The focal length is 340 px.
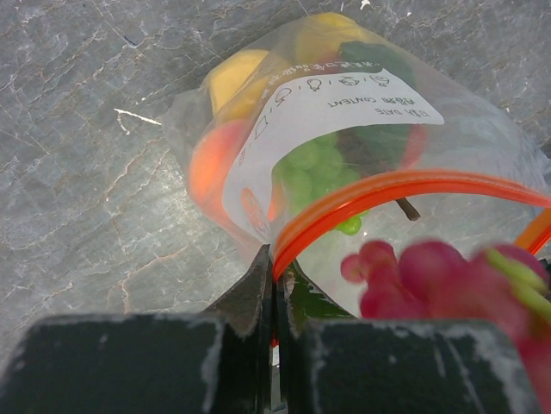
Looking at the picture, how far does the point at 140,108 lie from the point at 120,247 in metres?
0.140

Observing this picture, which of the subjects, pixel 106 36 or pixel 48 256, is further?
pixel 48 256

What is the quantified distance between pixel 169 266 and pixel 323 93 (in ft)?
0.902

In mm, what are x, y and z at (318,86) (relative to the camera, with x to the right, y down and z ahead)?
(17, -52, 147)

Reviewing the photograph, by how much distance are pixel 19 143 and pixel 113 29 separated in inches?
5.28

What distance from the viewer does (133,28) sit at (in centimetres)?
29.2

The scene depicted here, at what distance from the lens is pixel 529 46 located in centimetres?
35.1

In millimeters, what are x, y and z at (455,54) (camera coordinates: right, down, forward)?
(180, -156, 342)

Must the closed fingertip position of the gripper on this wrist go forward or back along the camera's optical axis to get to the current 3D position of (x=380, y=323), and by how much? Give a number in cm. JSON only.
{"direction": "back", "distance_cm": 11.6}

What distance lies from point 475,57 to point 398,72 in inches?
9.35

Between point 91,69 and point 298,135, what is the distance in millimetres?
259

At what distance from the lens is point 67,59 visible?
0.291 meters

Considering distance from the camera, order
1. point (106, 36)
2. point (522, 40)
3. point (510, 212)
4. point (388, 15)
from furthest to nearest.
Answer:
point (510, 212), point (522, 40), point (388, 15), point (106, 36)

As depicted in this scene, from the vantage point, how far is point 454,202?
0.386m

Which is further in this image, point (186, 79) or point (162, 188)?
point (162, 188)

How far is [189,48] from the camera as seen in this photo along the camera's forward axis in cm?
30.3

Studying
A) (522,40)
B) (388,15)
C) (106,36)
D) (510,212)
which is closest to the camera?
(106,36)

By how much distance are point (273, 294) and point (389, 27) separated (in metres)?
0.323

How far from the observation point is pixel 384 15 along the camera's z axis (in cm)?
32.1

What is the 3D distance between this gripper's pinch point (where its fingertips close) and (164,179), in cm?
21.8

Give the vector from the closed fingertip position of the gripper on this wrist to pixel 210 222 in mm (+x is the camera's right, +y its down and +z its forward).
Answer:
(-70, -2, 200)

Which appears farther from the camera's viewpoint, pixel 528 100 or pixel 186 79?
pixel 528 100

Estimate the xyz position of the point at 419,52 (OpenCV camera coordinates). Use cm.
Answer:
(14.0, -15.5, 33.5)

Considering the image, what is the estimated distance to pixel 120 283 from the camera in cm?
35.1

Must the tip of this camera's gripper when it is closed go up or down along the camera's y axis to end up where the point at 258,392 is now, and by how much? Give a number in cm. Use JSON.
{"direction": "down", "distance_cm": 1.7}

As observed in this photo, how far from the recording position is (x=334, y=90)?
14.4 centimetres

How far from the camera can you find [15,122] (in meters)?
0.297
